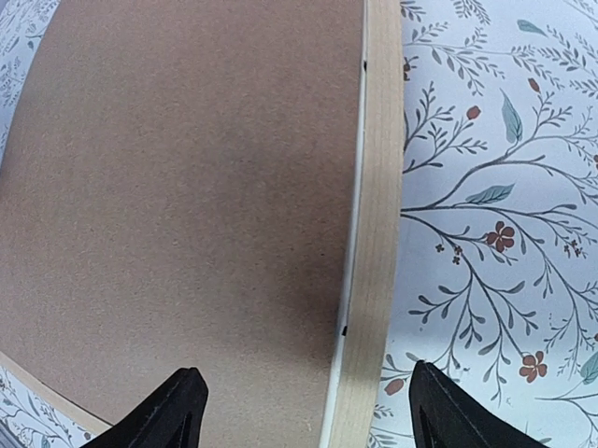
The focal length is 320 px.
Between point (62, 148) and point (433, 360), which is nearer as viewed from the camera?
point (433, 360)

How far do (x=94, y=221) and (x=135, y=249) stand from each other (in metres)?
0.038

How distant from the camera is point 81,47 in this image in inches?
7.46

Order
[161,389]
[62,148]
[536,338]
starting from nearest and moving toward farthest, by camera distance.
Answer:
[161,389]
[536,338]
[62,148]

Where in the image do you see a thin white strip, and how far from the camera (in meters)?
(353, 243), 0.135 meters

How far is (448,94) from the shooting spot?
15.3cm

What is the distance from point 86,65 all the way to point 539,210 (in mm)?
316

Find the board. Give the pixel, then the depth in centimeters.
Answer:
[187, 187], 15.4 centimeters

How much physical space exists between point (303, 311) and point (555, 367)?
0.147 m

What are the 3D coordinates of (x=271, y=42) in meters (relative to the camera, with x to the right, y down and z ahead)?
(-0.016, -0.098, 0.154)

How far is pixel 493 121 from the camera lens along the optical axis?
0.481 feet

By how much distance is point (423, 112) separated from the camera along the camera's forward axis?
156mm

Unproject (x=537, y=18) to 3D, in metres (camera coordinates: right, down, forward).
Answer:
(0.162, -0.140, 0.143)

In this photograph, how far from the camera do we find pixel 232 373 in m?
0.140

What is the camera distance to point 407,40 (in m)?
0.161

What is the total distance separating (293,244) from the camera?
0.461 feet

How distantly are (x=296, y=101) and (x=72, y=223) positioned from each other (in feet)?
0.521

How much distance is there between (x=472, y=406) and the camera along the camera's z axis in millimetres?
62
